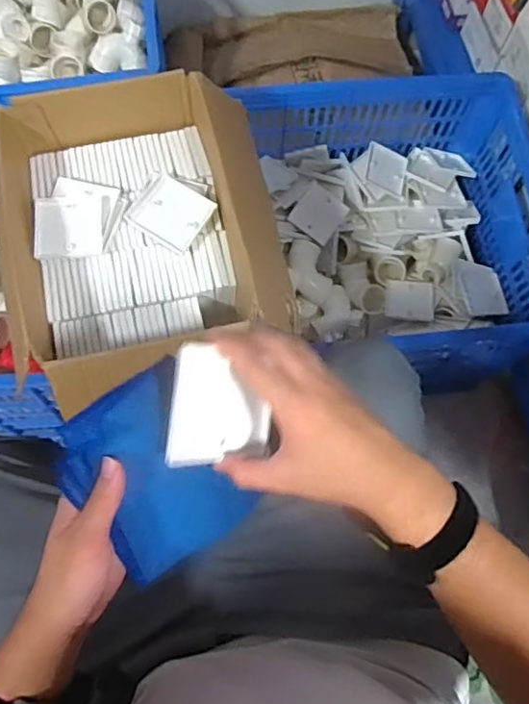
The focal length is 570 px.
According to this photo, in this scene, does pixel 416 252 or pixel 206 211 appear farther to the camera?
pixel 416 252

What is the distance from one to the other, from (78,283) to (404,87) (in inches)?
26.10

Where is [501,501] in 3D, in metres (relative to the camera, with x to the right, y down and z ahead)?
(0.484, 0.305, 1.169)

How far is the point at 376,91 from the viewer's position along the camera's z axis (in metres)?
1.003

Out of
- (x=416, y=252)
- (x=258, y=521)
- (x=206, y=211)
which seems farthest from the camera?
(x=416, y=252)

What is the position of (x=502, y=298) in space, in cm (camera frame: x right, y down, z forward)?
(43.8, -9.8, 105.6)

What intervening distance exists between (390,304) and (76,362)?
61.1cm

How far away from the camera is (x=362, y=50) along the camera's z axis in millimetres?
1301

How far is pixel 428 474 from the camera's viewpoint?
1.274 ft

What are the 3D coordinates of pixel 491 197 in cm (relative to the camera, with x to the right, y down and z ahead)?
(42.8, -29.2, 108.5)

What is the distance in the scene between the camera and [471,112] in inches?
41.59

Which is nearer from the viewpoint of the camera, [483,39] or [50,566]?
[50,566]

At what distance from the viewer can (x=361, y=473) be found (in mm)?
379

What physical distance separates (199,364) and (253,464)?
83 mm

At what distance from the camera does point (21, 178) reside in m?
0.771

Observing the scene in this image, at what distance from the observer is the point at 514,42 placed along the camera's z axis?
1.081 m

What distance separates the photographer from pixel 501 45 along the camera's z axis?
112.4cm

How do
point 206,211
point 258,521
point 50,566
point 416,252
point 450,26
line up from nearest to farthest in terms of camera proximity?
point 50,566, point 258,521, point 206,211, point 416,252, point 450,26

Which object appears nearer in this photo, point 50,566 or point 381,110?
point 50,566

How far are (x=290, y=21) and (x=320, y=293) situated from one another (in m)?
0.725

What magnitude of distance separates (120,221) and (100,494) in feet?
1.547

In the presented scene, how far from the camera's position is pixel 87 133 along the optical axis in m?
0.806

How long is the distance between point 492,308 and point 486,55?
1.820 ft
